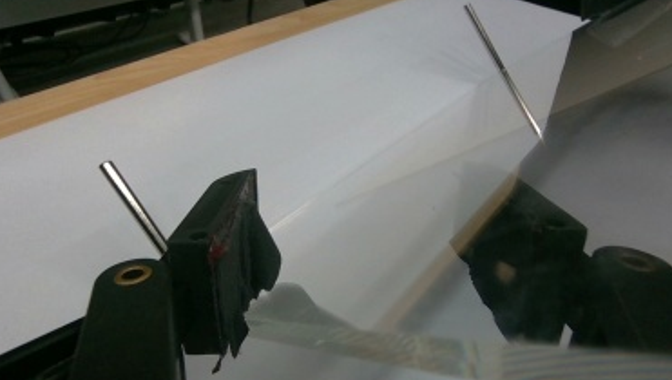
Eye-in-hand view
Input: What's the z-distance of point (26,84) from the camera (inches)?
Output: roughly 58.8 in
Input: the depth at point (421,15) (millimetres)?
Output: roughly 467 mm
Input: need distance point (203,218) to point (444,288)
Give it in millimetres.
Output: roughly 144 mm
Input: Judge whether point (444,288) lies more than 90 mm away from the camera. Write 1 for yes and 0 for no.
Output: 1
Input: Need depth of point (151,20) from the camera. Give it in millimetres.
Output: roughly 1988 mm
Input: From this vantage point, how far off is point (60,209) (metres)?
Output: roughly 0.213 m
